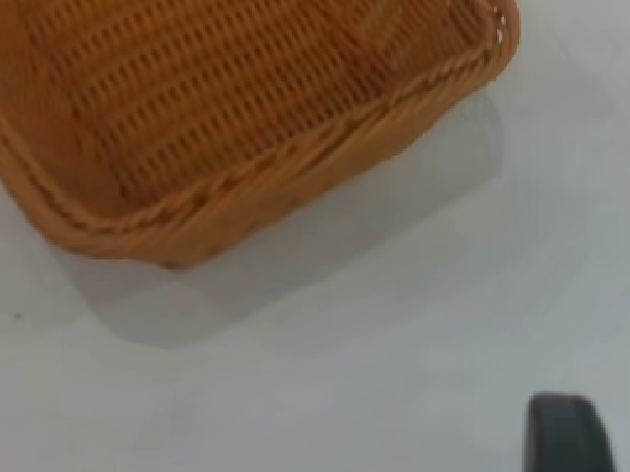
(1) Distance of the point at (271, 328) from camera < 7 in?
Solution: no
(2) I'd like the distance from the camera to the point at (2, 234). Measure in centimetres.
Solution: 44.9 cm
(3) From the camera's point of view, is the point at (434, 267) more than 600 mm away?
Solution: no
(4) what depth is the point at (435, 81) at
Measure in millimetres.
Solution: 374 mm
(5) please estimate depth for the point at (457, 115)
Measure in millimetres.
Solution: 473 mm
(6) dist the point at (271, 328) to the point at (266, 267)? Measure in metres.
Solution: 0.028 m
